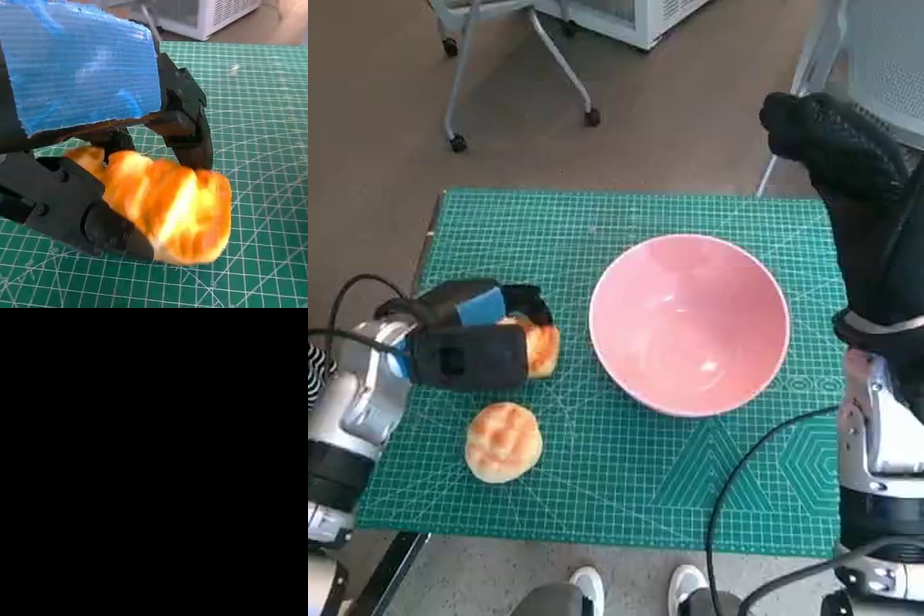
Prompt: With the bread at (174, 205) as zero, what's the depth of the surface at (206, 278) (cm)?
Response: Roughly 2.3 centimetres farther from the camera.

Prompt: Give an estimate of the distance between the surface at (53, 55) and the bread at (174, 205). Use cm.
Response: Just about 8.9 centimetres.

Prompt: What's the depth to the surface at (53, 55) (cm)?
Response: Approximately 6.0 centimetres.

